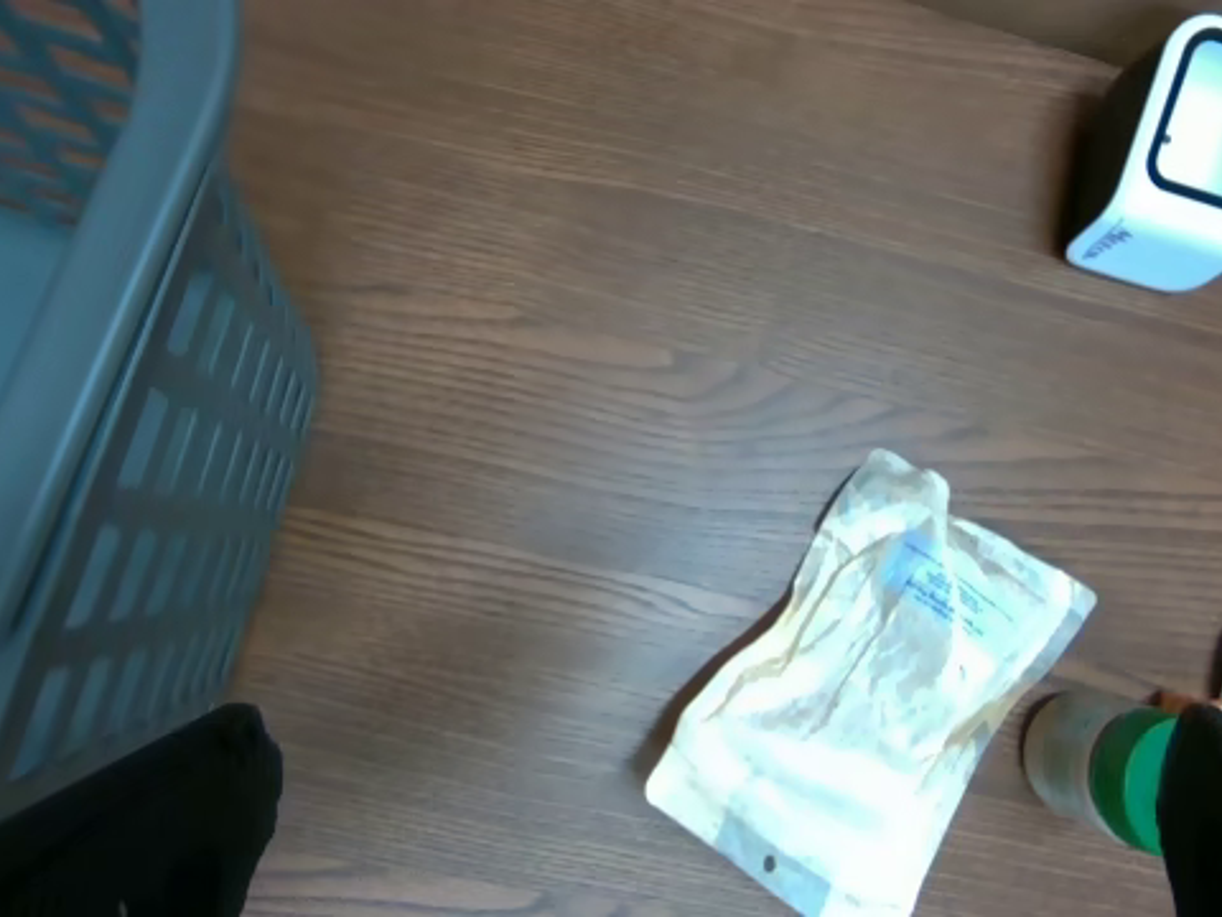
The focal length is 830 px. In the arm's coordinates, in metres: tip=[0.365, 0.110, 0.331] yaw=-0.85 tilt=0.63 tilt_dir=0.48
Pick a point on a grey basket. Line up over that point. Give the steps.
Grey basket: at (92, 355)
Spot straight below the gripper: (566, 629)
Gap right in the image ≈ -0.101 m
Gap up in the image ≈ 0.062 m
Image right, in the arm's axes = (cos(yaw), sin(yaw)) = (cos(-0.85), sin(-0.85)) = (0.660, -0.751)
Image up, in the arm's axes = (-sin(yaw), cos(yaw)) = (0.751, 0.660)
Move = gap right × image right + gap up × image up = -0.101 × (0.660, -0.751) + 0.062 × (0.751, 0.660) = (-0.020, 0.117) m
Goal = tip + move = (0.365, 0.110) + (-0.020, 0.117) = (0.345, 0.227) m
Length of the move = √((-0.020)² + 0.117²) = 0.119 m
Lined up already (within 0.02 m)? 0.119 ≥ 0.02, so no
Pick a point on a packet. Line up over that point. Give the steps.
Packet: at (838, 727)
Spot straight below the gripper: (566, 629)
Gap right in the image ≈ 0.135 m
Gap up in the image ≈ -0.048 m
Image right, in the arm's axes = (cos(yaw), sin(yaw)) = (cos(-0.85), sin(-0.85)) = (0.660, -0.751)
Image up, in the arm's axes = (-sin(yaw), cos(yaw)) = (0.751, 0.660)
Move = gap right × image right + gap up × image up = 0.135 × (0.660, -0.751) + (-0.048) × (0.751, 0.660) = (0.053, -0.133) m
Goal = tip + move = (0.365, 0.110) + (0.053, -0.133) = (0.418, -0.023) m
Length of the move = √(0.053² + (-0.133)²) = 0.143 m
Lined up already (within 0.02 m)? 0.143 ≥ 0.02, so no
